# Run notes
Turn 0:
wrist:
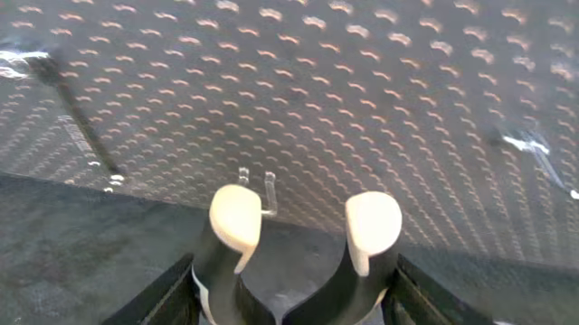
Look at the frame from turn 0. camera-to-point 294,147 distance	27 centimeters
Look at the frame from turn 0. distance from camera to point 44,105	26 centimeters
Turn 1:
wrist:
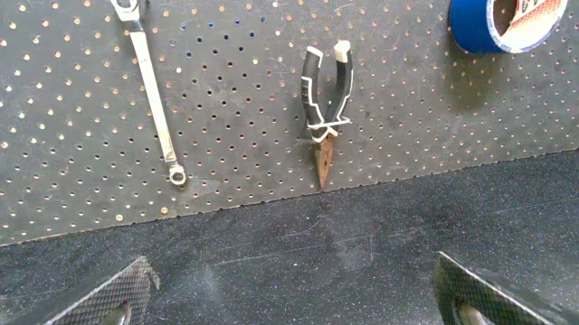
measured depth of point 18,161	30 centimeters
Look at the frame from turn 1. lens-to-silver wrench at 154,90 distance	29 centimeters
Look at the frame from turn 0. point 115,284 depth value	34 centimeters
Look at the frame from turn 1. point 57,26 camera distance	26 centimeters
